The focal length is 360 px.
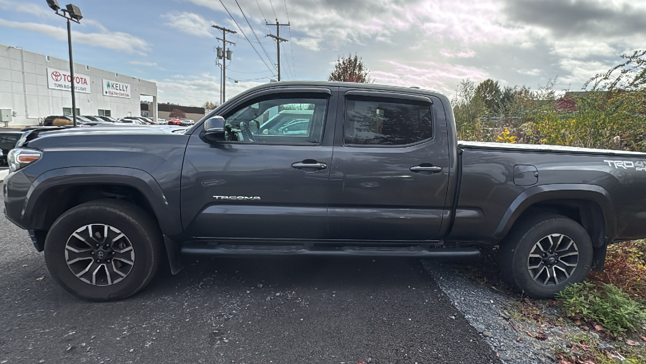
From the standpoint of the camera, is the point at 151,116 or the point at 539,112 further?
the point at 151,116

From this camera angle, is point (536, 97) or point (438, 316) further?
point (536, 97)

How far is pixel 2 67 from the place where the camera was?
121ft

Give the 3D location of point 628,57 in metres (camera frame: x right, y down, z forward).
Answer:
(5.90, -2.39, 6.79)

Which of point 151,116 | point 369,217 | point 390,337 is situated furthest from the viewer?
point 151,116

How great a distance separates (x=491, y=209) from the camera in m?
3.17

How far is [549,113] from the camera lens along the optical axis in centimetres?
673

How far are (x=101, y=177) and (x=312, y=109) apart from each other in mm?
1852

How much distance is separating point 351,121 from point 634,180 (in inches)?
102

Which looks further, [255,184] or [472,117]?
[472,117]

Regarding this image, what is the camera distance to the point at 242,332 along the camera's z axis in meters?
2.70

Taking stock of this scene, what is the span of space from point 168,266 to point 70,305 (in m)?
0.96

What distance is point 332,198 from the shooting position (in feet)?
10.3

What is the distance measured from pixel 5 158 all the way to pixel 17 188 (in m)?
11.0

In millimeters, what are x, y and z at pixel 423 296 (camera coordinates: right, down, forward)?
(934, 1055, 3292)

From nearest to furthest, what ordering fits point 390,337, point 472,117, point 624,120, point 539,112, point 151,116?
1. point 390,337
2. point 624,120
3. point 539,112
4. point 472,117
5. point 151,116

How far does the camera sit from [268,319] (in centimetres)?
288

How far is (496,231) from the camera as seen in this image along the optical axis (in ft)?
10.5

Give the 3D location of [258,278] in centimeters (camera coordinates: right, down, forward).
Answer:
(-64, 96, 362)

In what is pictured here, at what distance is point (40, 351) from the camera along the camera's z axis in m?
2.46

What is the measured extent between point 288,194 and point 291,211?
155 millimetres

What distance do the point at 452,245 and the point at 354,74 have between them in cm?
2250

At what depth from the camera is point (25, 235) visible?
4.83 m
